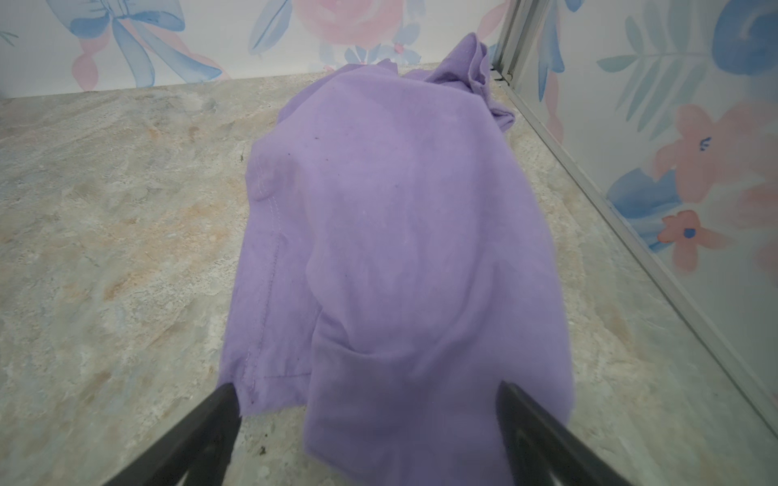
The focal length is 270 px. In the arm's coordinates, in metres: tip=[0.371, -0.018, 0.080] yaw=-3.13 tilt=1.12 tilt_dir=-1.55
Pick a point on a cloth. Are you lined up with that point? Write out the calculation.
Cloth: pixel (398, 294)
Spot straight below the gripper: (367, 414)
Offset right in the picture ~ 0.016 m
Offset up in the picture ~ 0.046 m
Picture right, in the arm's axes = (cos(yaw), sin(yaw)) = (cos(-3.13), sin(-3.13)) = (-1.000, -0.012)
Picture up, in the arm's axes = (-sin(yaw), cos(yaw)) = (0.012, -1.000)
Move = offset right * picture right + offset up * picture up = 0.016 * (-1.000, -0.012) + 0.046 * (0.012, -1.000) = (-0.015, -0.046) m
Goal = tip + move = (0.371, -0.018) + (-0.015, -0.046) = (0.356, -0.064) m
Distance to move = sqrt((-0.015)**2 + (-0.046)**2) = 0.048 m
Lined up (within 0.02 m)? 0.048 >= 0.02, so no
